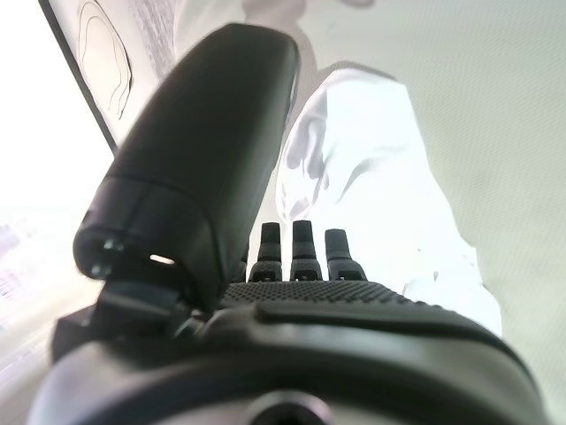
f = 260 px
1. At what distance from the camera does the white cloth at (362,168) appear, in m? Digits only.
0.300
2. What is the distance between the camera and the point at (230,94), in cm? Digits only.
6.6
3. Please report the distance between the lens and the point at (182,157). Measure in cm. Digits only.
5.6
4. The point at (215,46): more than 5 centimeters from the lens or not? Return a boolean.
True
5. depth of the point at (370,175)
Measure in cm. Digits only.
30.1
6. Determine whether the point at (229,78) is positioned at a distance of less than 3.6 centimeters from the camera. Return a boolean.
False
